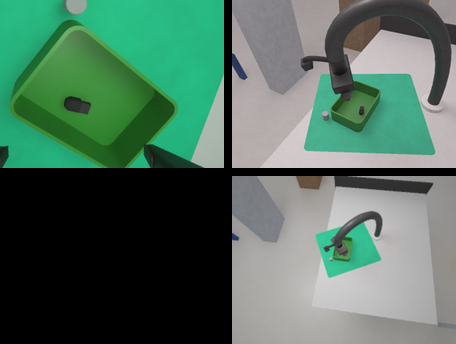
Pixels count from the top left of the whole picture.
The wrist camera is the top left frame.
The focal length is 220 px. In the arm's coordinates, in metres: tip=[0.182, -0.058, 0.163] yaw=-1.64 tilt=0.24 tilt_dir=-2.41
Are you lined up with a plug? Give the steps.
Plug: pixel (77, 105)
Spot straight below the gripper: (55, 64)
Error right in the picture ≈ 0.026 m
Error up in the picture ≈ -0.057 m
Picture right, in the arm's axes = (cos(yaw), sin(yaw)) = (cos(-1.64), sin(-1.64)) = (-0.069, -0.998)
Picture up, in the arm's axes = (-sin(yaw), cos(yaw)) = (0.998, -0.069)
Move = error right · picture right + error up · picture up = 0.026 · (-0.069, -0.998) + (-0.057) · (0.998, -0.069) = (-0.059, -0.022) m
Goal = tip + move = (0.182, -0.058) + (-0.059, -0.022) = (0.123, -0.080) m
Length of the move = √((-0.059)² + (-0.022)²) = 0.063 m
Lined up (within 0.02 m)? 0.063 ≥ 0.02, so no
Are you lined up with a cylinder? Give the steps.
Cylinder: pixel (75, 3)
Spot straight below the gripper: (55, 64)
Error right in the picture ≈ 0.024 m
Error up in the picture ≈ 0.085 m
Picture right, in the arm's axes = (cos(yaw), sin(yaw)) = (cos(-1.64), sin(-1.64)) = (-0.069, -0.998)
Picture up, in the arm's axes = (-sin(yaw), cos(yaw)) = (0.998, -0.069)
Move = error right · picture right + error up · picture up = 0.024 · (-0.069, -0.998) + 0.085 · (0.998, -0.069) = (0.083, -0.030) m
Goal = tip + move = (0.182, -0.058) + (0.083, -0.030) = (0.265, -0.088) m
Length of the move = √(0.083² + (-0.030)²) = 0.088 m
Lined up (within 0.02 m)? 0.088 ≥ 0.02, so no
